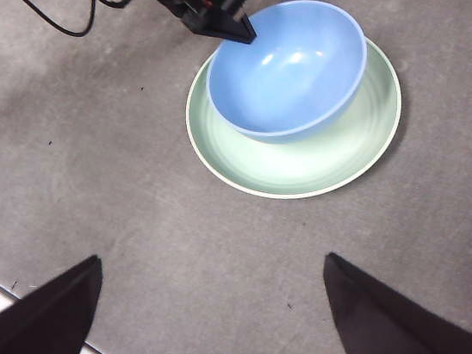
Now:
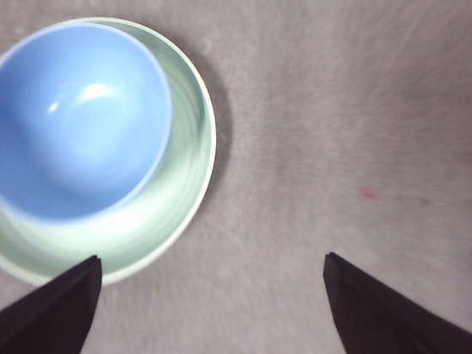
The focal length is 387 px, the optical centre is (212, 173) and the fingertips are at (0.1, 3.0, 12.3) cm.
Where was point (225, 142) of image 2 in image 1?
[397, 140]
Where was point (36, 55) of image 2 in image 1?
[277, 17]
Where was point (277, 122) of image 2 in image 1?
[447, 137]
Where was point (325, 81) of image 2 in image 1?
out of view
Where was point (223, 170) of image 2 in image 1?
[388, 159]
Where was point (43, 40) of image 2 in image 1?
[289, 8]
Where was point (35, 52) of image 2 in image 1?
[279, 15]
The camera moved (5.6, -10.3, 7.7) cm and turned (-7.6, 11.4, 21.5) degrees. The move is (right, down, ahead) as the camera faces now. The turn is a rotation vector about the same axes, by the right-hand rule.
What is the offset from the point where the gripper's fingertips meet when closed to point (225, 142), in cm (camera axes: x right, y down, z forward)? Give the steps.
Match in image 1: (397, 140)
Lens distortion: small
Corrected for the turn = (397, 140) rotated by (7.6, -11.4, -21.5) degrees = (282, 43)
Disparity in y = 43 - 142 = -99 px
Pixels from centre = 43 - 173 = -130 px
Depth = (focal length * move down - pixels from centre * move ahead) / disparity = (387 * (-10.3) - (-130) * 7.7) / (-99) = (-3986.1 - (-1001)) / (-99) = -2985.1 / (-99) = 30.2 cm
Right of the camera = (x - centre x) * depth / focal length = (225 - 212) * 30.2 / 387 = 1.0 cm
Down from the camera = (y - centre y) * depth / focal length = (142 - 173) * 30.2 / 387 = -2.4 cm
Offset = (right, down, depth) - fingertips = (1.0, -2.4, 30.2) - (0.1, 3.0, 12.3) = (0.9, -5.4, 17.9) cm
Would the fingertips close on that exact spot? no
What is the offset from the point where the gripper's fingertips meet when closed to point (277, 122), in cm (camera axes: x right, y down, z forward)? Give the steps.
Match in image 1: (447, 137)
Lens distortion: small
Corrected for the turn = (447, 137) rotated by (7.6, -11.4, -21.5) degrees = (323, 25)
Disparity in y = 25 - 122 = -97 px
Pixels from centre = 25 - 173 = -148 px
Depth = (focal length * move down - pixels from centre * move ahead) / disparity = (387 * (-10.3) - (-148) * 7.7) / (-97) = (-3986.1 - (-1139.6)) / (-97) = -2846.5 / (-97) = 29.3 cm
Right of the camera = (x - centre x) * depth / focal length = (277 - 212) * 29.3 / 387 = 4.9 cm
Down from the camera = (y - centre y) * depth / focal length = (122 - 173) * 29.3 / 387 = -3.9 cm
Offset = (right, down, depth) - fingertips = (4.9, -3.9, 29.3) - (0.1, 3.0, 12.3) = (4.8, -6.9, 17.0) cm
Would the fingertips close on that exact spot? no
